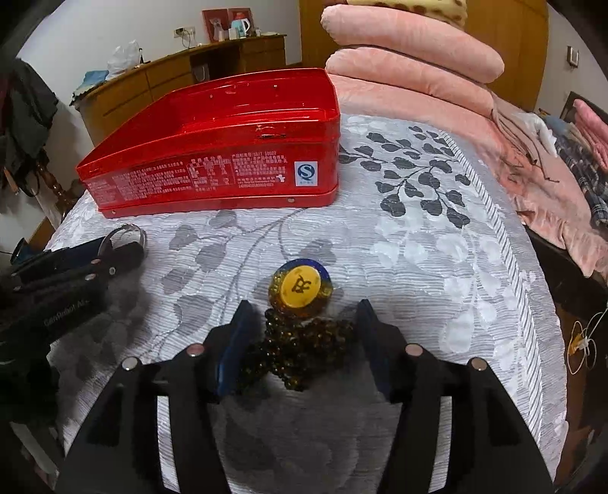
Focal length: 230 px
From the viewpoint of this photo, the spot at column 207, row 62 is 1.330 m away.
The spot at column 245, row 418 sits 0.087 m from the camera.
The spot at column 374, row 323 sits 0.089 m from the camera.
